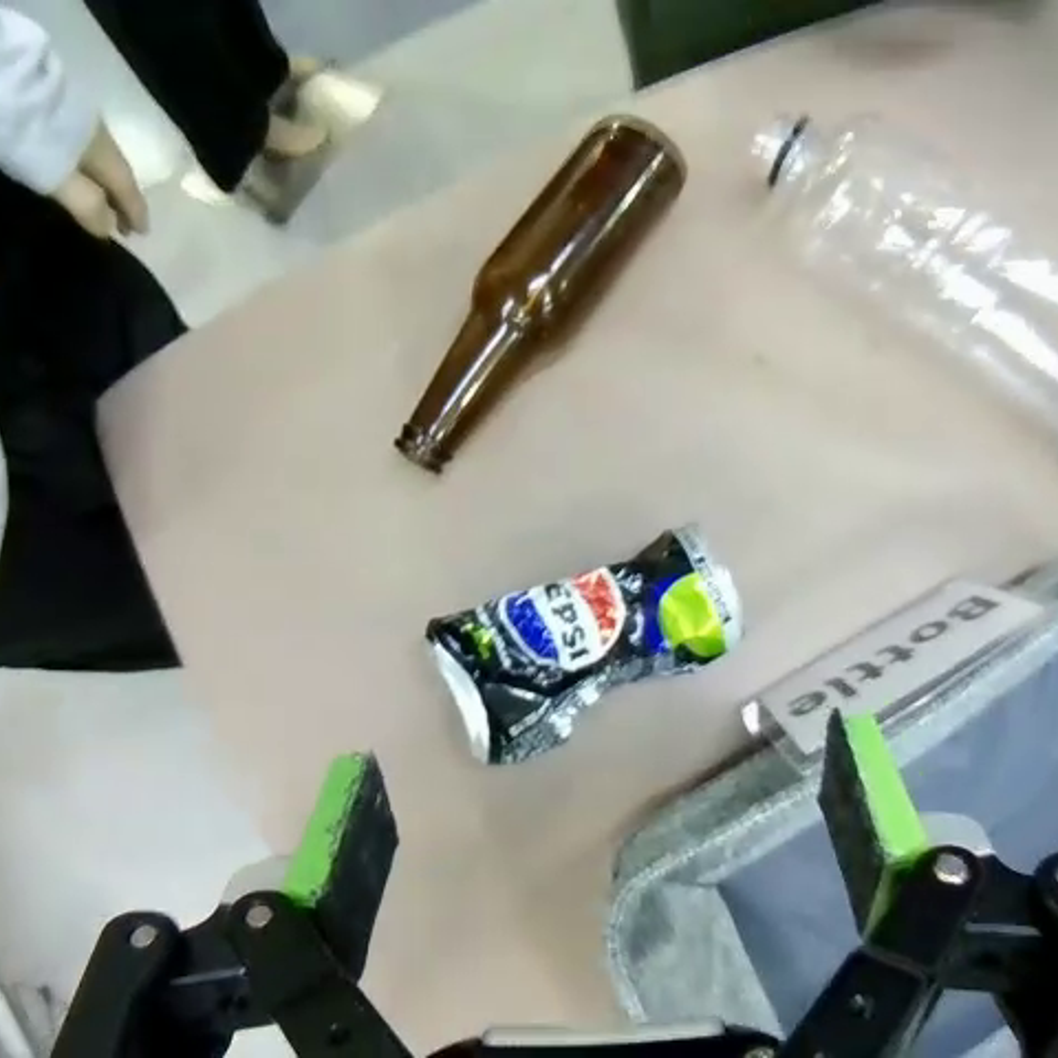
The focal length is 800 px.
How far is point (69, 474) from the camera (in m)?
0.38
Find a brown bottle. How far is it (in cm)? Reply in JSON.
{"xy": [556, 263], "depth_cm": 33.5}
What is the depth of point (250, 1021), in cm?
9.7
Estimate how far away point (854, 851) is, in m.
0.12
